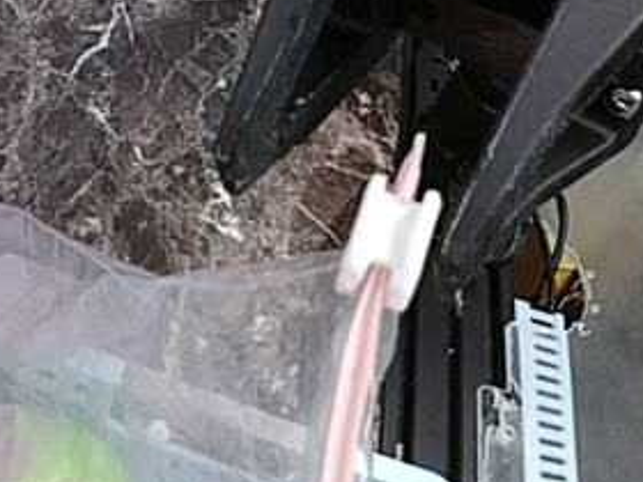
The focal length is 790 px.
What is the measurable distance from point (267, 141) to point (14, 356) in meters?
0.23

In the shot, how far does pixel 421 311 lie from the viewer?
462 mm

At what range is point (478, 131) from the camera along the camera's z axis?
0.51 meters

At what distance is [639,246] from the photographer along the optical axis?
1.926 ft

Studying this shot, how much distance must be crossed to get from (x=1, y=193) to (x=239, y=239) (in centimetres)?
13.7

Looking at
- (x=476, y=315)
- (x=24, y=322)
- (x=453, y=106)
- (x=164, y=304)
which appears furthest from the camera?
(x=453, y=106)

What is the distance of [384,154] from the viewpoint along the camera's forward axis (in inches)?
21.16

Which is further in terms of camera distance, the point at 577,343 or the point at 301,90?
the point at 577,343

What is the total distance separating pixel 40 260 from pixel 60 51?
0.17 meters

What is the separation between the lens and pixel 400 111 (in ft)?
1.88

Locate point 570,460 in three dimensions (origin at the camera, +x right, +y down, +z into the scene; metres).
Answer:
(0.146, 0.130, 0.436)

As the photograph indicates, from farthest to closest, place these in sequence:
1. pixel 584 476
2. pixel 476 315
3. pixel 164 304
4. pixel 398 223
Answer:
pixel 476 315 → pixel 584 476 → pixel 164 304 → pixel 398 223

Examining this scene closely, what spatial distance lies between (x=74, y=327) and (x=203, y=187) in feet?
0.43

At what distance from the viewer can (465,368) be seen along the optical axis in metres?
0.45

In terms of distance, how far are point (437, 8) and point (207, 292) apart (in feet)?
0.84

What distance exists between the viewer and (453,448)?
16.38 inches

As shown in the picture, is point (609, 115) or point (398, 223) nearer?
point (398, 223)

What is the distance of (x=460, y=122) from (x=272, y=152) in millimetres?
386

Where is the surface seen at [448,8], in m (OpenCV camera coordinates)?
(0.031, -0.055, 0.180)

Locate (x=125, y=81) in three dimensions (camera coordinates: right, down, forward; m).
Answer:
(-0.126, -0.101, 0.487)

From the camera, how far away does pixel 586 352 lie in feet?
1.62

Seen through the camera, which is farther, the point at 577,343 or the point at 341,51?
the point at 577,343

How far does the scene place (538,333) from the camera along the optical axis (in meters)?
0.49
